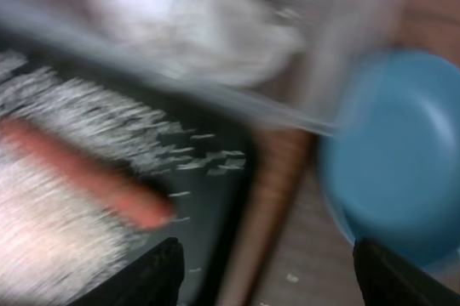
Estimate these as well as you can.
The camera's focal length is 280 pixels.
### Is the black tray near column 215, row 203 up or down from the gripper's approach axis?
down

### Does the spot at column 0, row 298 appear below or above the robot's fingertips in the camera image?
below

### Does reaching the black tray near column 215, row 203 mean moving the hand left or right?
left

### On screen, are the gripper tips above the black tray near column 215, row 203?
no

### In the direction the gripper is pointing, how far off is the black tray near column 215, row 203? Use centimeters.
12.3 cm

